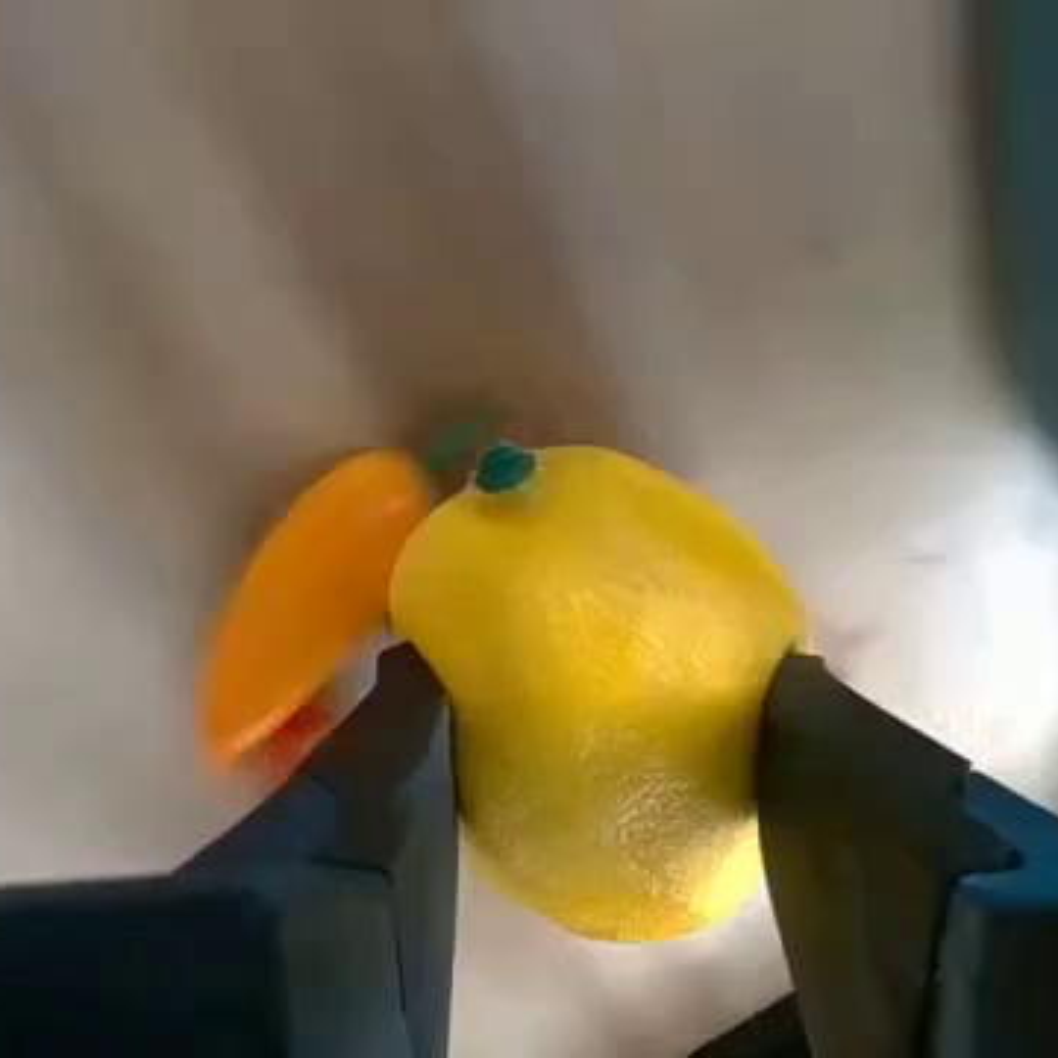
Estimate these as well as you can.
If a bug swapped left and right in a detector, which object would it wrongly call the right one, the orange pepper @ (x=304, y=612) or the lemon?
[1] the orange pepper [2] the lemon
Answer:
1
Would sliding the orange pepper @ (x=304, y=612) a little rightward in the image bring it nearer to the lemon?
[1] yes [2] no
Answer:
1
